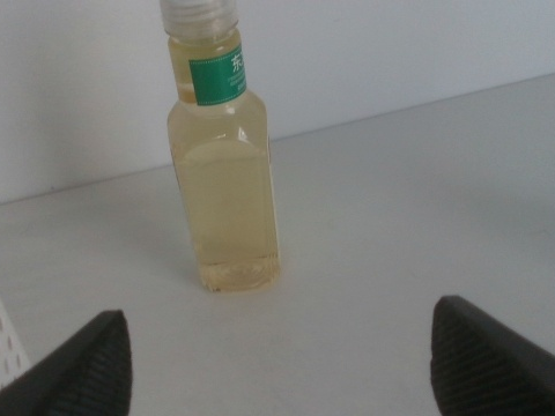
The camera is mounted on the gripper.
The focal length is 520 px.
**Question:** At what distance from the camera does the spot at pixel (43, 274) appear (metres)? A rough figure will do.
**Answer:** Approximately 0.41 m.

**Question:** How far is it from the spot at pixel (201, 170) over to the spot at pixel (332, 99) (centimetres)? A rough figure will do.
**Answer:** Approximately 27 cm.

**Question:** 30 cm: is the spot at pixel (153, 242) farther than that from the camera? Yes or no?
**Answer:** Yes.

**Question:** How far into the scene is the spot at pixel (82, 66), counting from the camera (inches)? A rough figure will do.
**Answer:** Approximately 18 in.

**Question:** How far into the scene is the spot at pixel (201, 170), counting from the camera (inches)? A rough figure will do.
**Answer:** Approximately 12 in.

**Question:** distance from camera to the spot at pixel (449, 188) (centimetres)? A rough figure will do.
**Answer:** Approximately 45 cm.

